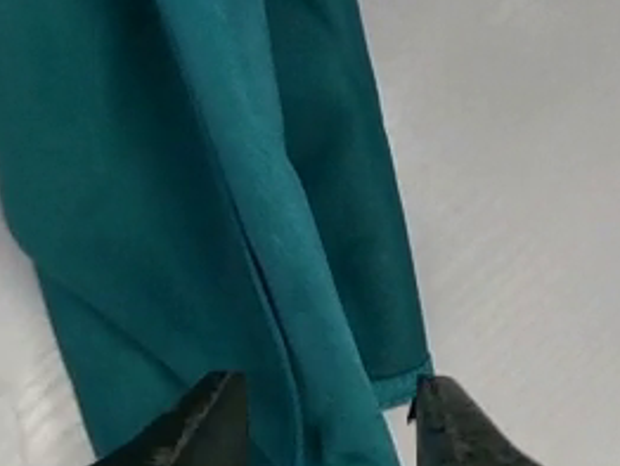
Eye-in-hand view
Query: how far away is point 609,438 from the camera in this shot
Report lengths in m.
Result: 0.273 m
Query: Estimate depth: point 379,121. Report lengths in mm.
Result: 219 mm
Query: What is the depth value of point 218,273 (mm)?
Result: 197 mm
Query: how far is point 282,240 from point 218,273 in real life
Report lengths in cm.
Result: 3.2 cm
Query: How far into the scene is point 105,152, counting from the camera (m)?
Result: 0.191 m
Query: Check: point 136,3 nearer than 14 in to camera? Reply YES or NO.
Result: YES
